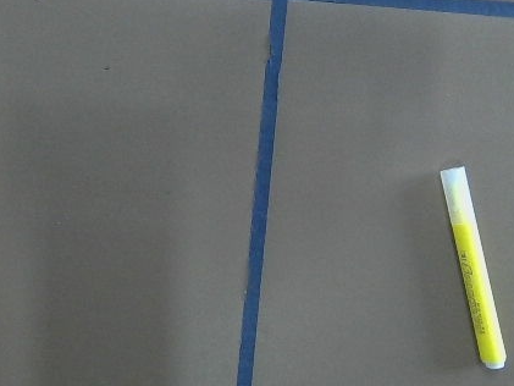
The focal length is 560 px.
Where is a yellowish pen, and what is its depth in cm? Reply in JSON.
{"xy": [456, 178], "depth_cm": 36.9}
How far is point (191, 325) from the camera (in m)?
0.378
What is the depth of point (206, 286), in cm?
37.7
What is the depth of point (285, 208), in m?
0.375
